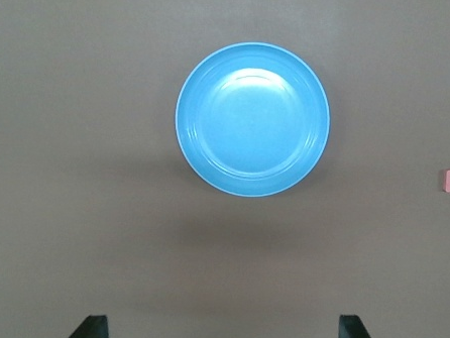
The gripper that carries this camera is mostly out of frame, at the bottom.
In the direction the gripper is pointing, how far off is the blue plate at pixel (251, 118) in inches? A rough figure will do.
14 in
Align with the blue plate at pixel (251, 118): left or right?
Right
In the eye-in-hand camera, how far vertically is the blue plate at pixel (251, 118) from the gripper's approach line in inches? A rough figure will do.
Up by 4 in
